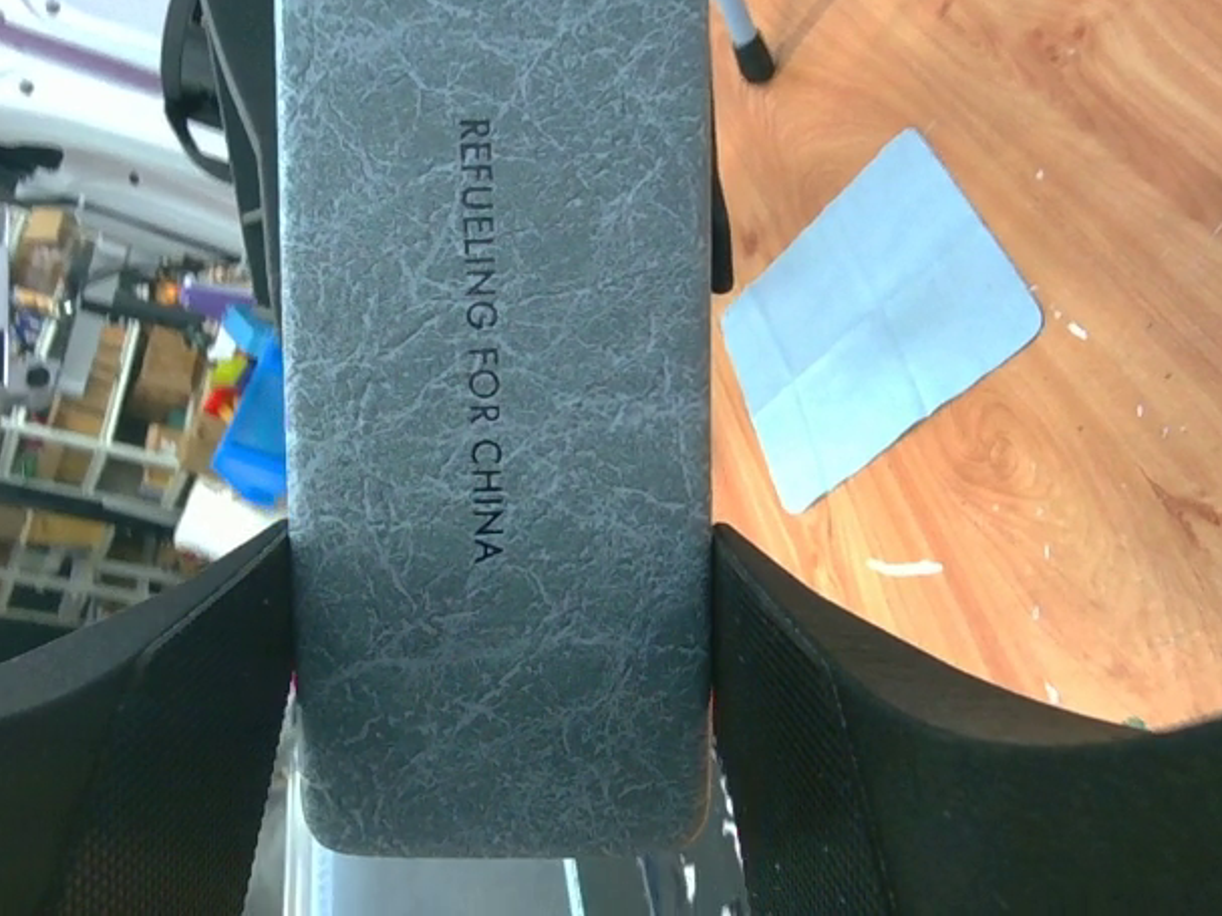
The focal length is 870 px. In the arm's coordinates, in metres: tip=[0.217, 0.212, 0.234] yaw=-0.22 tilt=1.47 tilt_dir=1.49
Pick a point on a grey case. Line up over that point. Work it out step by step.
Grey case: at (496, 121)
Where the gripper would land: (1130, 710)
Offset right in the picture ≈ 0.050 m (measured parallel to the ground, though from here the point appears left of the landing spot)
Offset up in the picture ≈ 0.034 m
Picture right, in the arm's axes = (cos(yaw), sin(yaw)) = (cos(-0.22), sin(-0.22)) = (0.976, -0.218)
Picture up, in the arm's axes = (-sin(yaw), cos(yaw)) = (0.218, 0.976)
Move = offset right × picture right + offset up × picture up = 0.050 × (0.976, -0.218) + 0.034 × (0.218, 0.976) = (0.056, 0.022) m
New position = tip + move = (0.217, 0.212) + (0.056, 0.022) = (0.273, 0.234) m
Distance to move = √(0.056² + 0.022²) = 0.060 m
Lined up already (within 0.02 m)? 0.060 ≥ 0.02, so no
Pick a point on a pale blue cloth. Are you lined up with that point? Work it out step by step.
Pale blue cloth: at (888, 311)
Where the gripper would land: (1130, 710)
Offset right in the picture ≈ -0.042 m
Offset up in the picture ≈ 0.179 m
Picture right, in the arm's axes = (cos(yaw), sin(yaw)) = (cos(-0.22), sin(-0.22)) = (0.976, -0.218)
Picture up, in the arm's axes = (-sin(yaw), cos(yaw)) = (0.218, 0.976)
Move = offset right × picture right + offset up × picture up = -0.042 × (0.976, -0.218) + 0.179 × (0.218, 0.976) = (-0.002, 0.184) m
New position = tip + move = (0.217, 0.212) + (-0.002, 0.184) = (0.215, 0.396) m
Distance to move = √((-0.002)² + 0.184²) = 0.184 m
Lined up (within 0.02 m)? 0.184 ≥ 0.02, so no
